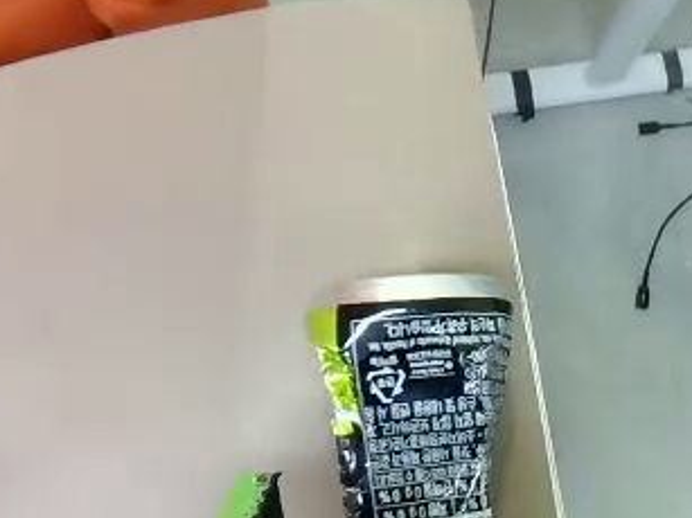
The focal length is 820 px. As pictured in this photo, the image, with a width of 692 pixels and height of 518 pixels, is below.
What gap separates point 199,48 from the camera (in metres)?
0.250

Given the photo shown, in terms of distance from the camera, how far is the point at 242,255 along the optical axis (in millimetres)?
238

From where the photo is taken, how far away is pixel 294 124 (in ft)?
0.796

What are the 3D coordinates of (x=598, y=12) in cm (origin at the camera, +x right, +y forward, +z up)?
(36.8, 112.9, 37.1)

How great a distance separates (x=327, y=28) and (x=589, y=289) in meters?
0.895

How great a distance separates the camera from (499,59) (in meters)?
1.130

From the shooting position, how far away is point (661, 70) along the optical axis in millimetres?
1100

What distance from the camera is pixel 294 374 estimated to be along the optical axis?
0.230m

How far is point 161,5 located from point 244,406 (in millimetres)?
139

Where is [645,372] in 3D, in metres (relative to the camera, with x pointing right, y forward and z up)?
(0.403, 1.041, -0.157)

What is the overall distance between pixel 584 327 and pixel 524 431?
886 mm

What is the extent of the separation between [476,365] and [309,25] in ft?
0.414

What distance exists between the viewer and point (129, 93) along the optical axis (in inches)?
9.82

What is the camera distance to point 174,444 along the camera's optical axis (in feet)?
0.756

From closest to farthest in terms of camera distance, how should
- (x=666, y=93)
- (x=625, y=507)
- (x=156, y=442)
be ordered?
1. (x=156, y=442)
2. (x=625, y=507)
3. (x=666, y=93)

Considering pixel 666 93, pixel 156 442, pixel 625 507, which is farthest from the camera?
pixel 666 93

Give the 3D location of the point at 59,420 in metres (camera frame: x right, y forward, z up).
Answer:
(-0.088, 0.235, -0.048)

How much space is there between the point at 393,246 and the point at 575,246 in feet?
2.947

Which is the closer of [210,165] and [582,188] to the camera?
[210,165]

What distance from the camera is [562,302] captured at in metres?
1.069

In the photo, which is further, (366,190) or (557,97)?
(557,97)

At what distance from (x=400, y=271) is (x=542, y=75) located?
950mm
